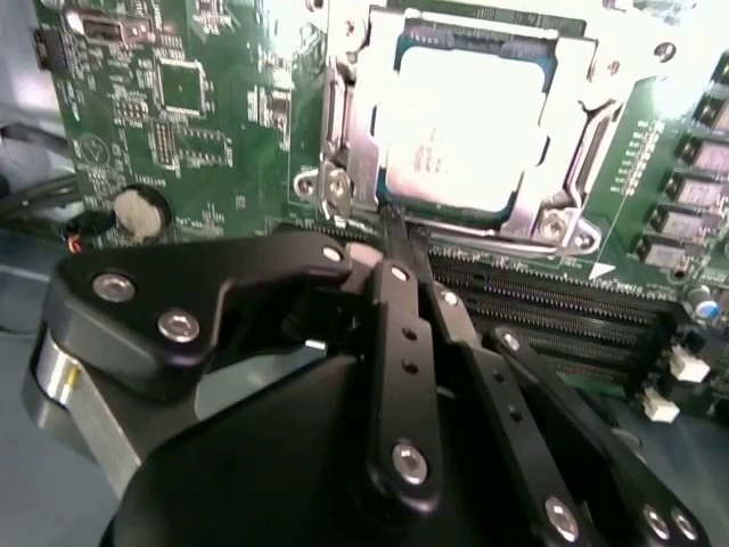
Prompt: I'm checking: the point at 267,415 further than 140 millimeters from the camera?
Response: no

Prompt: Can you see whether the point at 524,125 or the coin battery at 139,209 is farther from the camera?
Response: the coin battery at 139,209

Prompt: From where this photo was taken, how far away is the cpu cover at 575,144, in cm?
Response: 12.6 centimeters

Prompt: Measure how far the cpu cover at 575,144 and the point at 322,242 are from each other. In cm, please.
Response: 7.7 centimeters

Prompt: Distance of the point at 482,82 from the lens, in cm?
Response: 12.1 centimeters

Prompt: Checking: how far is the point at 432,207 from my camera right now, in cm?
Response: 14.5 centimeters

